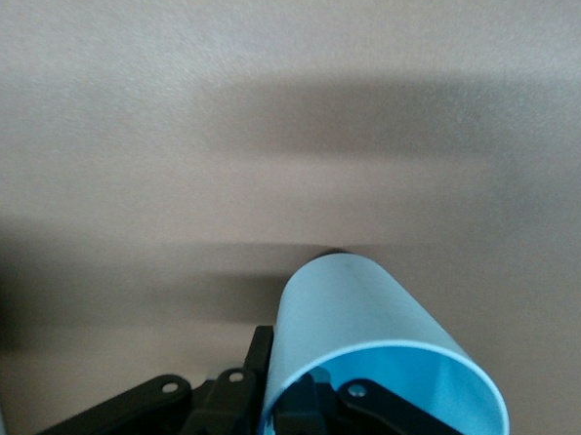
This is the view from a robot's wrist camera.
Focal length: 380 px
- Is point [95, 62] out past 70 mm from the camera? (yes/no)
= yes
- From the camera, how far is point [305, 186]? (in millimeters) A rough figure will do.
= 176
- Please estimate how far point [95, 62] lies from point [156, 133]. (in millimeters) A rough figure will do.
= 37
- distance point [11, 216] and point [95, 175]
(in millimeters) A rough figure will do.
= 48
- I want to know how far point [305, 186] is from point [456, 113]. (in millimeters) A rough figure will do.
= 74
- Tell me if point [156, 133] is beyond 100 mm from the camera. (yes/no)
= yes
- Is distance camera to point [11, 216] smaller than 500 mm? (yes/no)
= yes
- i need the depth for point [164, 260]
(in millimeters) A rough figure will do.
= 189
